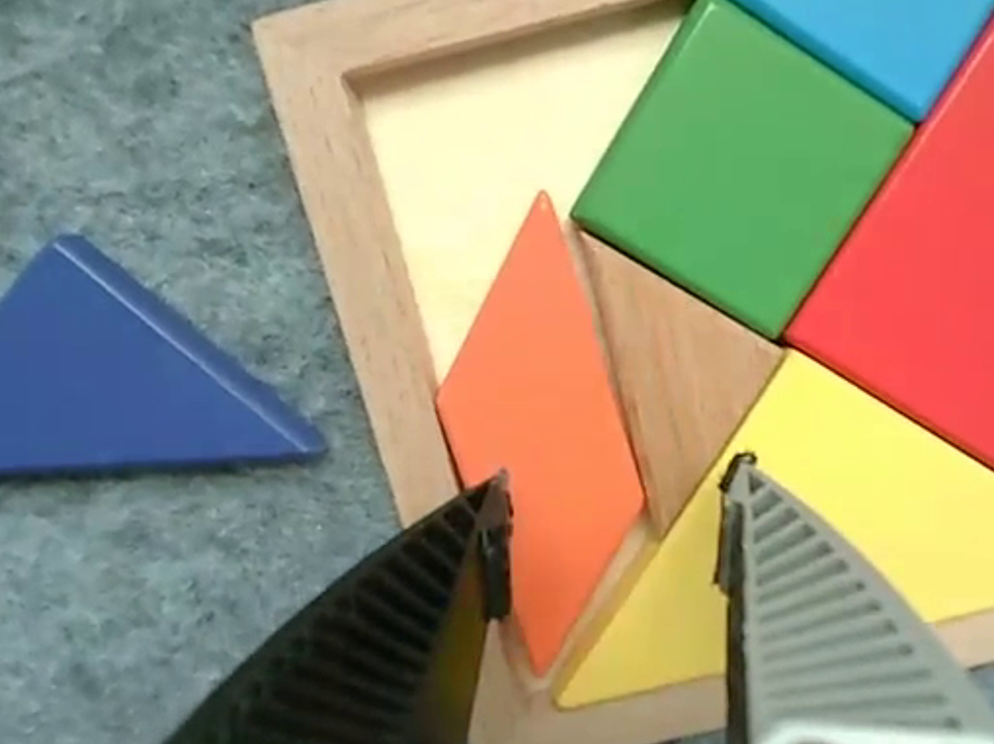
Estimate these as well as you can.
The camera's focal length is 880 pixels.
[request] Say how far the orange parallelogram at column 541, row 413 is from the square wooden tray at column 307, row 157. In centimetres, please.
[reply] 4.9cm
[request] Is the green square at column 739, row 157 small enough across to fit a 6cm opening?
[reply] yep
[request] What's the z-distance of the light blue triangle at column 891, row 0 from the camera? In centimetres, please.
[reply] 12.0cm
[request] What's the range from the camera to the yellow triangle at column 854, row 510? In centimetres, please.
[reply] 13.5cm
